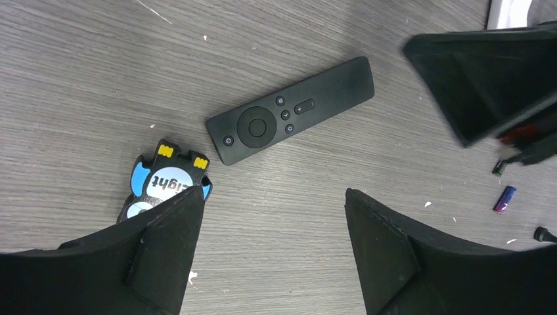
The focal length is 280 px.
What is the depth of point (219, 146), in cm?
21.1
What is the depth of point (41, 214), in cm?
18.5
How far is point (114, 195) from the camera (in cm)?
20.0
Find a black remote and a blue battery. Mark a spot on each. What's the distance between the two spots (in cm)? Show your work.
Black remote: at (256, 125), depth ≈ 21.7 cm
Blue battery: at (509, 191), depth ≈ 40.3 cm
Difference in the image plane ≈ 35.6 cm
Depth difference = 40.3 - 21.7 = 18.6 cm
Total distance = √(difference in the image plane² + depth difference²) = √(35.6² + 18.6²) = 40.2 cm
